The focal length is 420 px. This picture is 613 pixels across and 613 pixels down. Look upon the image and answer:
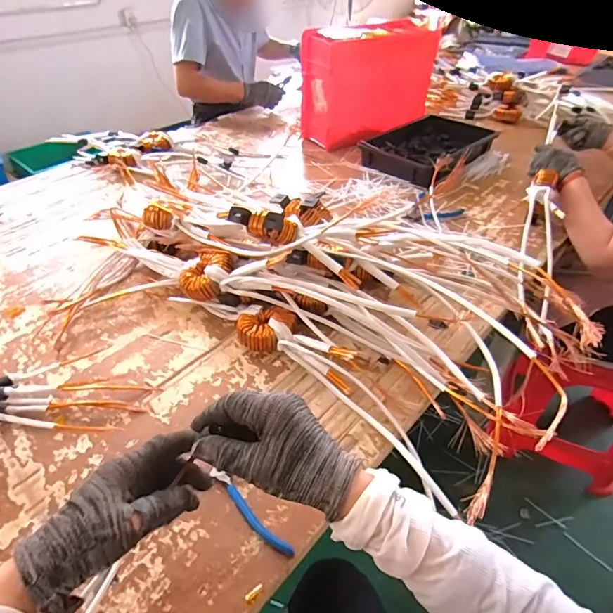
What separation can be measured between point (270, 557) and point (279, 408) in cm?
22.6

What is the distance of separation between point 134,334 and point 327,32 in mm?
947

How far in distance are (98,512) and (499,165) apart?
4.117 feet

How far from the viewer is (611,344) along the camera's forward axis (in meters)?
1.022

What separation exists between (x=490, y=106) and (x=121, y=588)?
165.2cm

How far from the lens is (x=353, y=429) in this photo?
559 millimetres

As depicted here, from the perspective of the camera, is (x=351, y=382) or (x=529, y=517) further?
(x=529, y=517)

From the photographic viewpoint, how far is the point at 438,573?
289 millimetres

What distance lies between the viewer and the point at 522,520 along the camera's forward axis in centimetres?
117.0

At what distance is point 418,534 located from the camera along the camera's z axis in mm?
291

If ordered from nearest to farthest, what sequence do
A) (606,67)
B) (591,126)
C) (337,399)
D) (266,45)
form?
(337,399)
(591,126)
(266,45)
(606,67)

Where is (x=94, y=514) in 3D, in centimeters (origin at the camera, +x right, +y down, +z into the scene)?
(-14.9, 14.6, 29.4)

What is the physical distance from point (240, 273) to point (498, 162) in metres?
0.919

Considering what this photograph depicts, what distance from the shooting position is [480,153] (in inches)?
48.17

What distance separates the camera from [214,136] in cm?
136.1

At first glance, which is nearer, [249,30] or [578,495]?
[578,495]

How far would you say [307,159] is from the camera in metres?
1.239

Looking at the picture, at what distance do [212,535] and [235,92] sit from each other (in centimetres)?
143.4

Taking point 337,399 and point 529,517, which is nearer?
point 337,399

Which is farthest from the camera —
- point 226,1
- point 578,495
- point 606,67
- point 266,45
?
point 606,67

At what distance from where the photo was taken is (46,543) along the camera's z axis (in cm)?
27.8

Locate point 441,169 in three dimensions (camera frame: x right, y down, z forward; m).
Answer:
(0.326, -0.329, 1.005)

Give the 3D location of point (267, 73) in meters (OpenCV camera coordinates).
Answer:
(-0.177, -1.054, 1.888)
